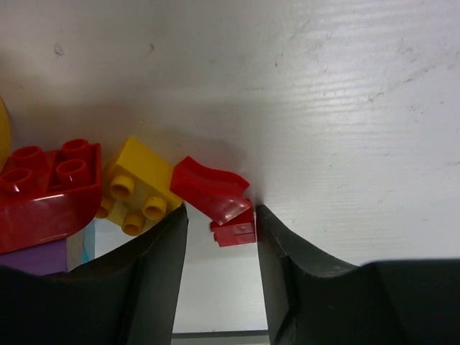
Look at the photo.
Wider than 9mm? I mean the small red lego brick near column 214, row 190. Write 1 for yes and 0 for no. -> 1
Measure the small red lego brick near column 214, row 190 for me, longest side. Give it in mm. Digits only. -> 37
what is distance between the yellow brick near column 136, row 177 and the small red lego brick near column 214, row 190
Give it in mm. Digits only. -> 33
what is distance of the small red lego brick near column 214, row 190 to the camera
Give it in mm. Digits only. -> 124
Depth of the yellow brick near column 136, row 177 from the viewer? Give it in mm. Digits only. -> 111
